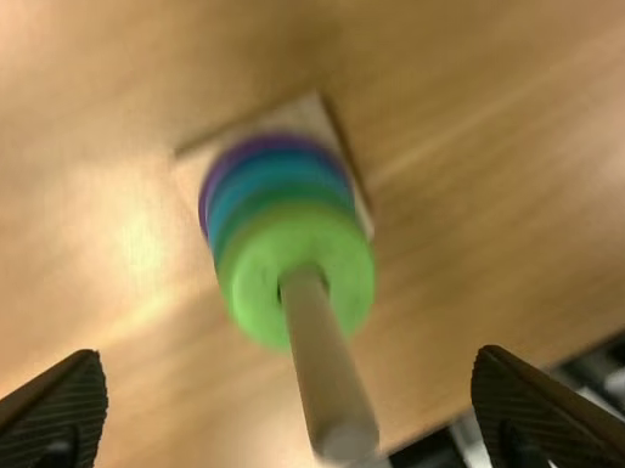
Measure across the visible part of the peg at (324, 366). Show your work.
Physical span ≈ 1.4 cm
Opposite edges: (297, 374), (352, 358)
Span in the image = √((352 − 297)² + (374 − 358)²) = 57 px
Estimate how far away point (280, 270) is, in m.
0.157
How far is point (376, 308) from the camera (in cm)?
30.0
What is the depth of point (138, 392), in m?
0.300
